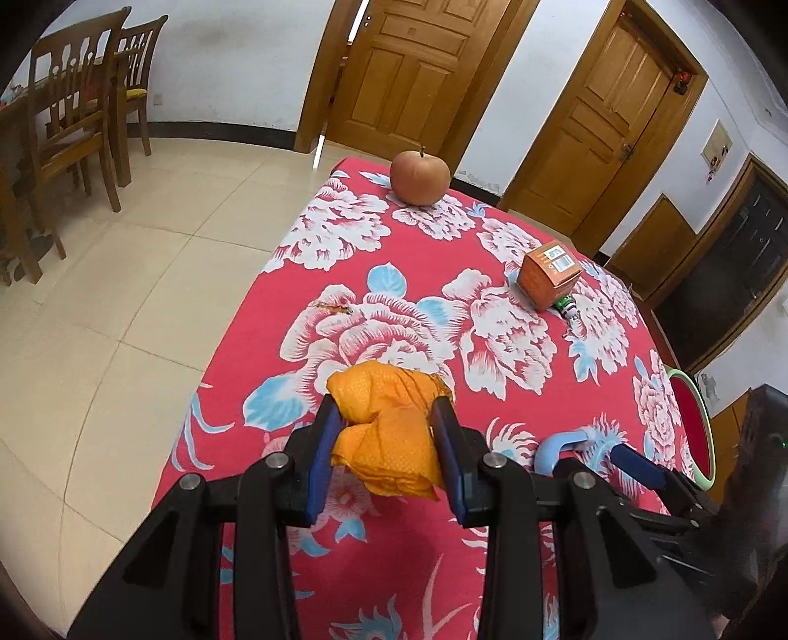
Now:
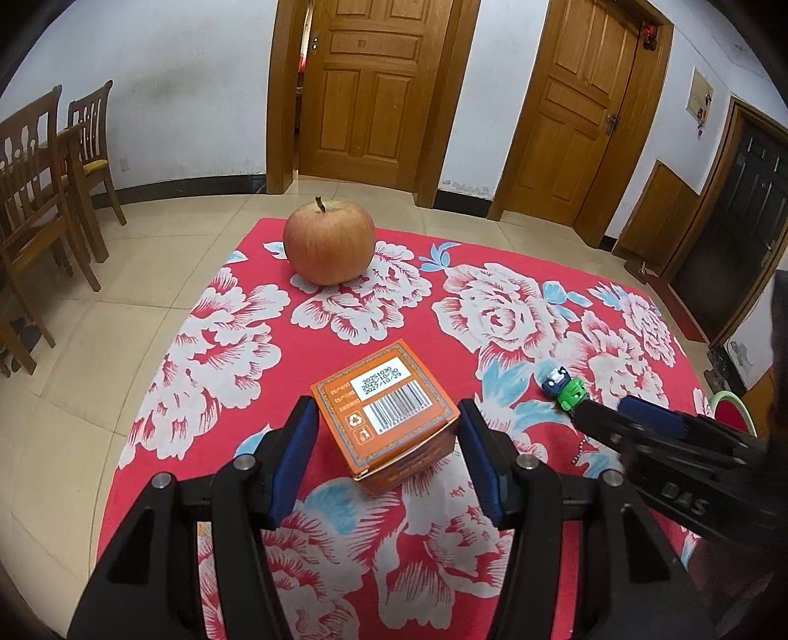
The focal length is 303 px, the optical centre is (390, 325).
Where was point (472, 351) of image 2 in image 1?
[501, 261]
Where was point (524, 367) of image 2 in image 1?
hidden
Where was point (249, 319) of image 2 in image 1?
[363, 209]
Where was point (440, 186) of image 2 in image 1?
[455, 174]
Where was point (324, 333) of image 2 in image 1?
[415, 228]
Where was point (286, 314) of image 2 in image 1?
[389, 213]
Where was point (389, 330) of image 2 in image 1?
[453, 237]
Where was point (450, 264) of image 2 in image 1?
[485, 216]
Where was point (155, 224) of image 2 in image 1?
[181, 161]
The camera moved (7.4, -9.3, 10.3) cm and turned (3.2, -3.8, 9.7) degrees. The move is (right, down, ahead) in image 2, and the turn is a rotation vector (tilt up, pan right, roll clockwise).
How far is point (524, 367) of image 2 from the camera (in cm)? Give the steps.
In image 1: hidden, so can't triangulate
Depth by eye ≈ 20.6 cm
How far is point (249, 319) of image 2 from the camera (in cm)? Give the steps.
In image 1: (363, 209)
Lens distortion: too large to triangulate
Depth by eye ≈ 19.9 cm
